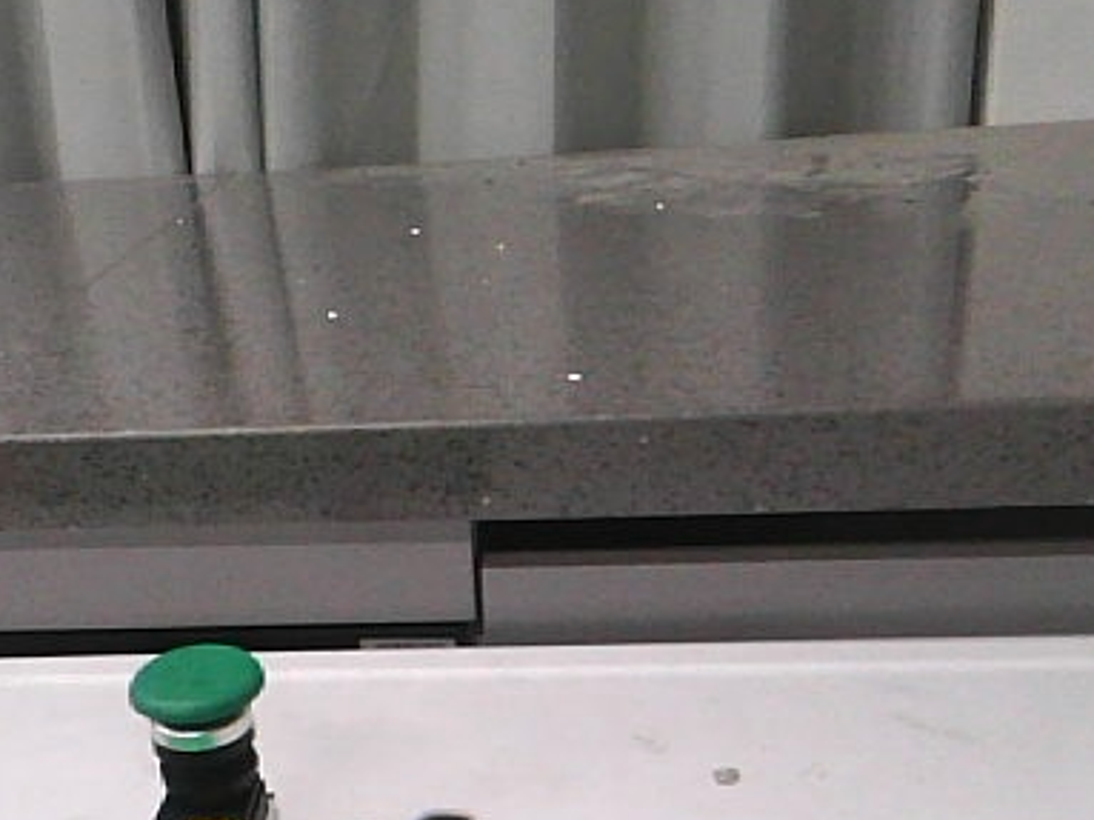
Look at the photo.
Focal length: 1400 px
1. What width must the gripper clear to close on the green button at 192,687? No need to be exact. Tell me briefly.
Close to 4 cm.
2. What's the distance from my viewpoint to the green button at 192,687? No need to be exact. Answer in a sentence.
It's 39 cm away.
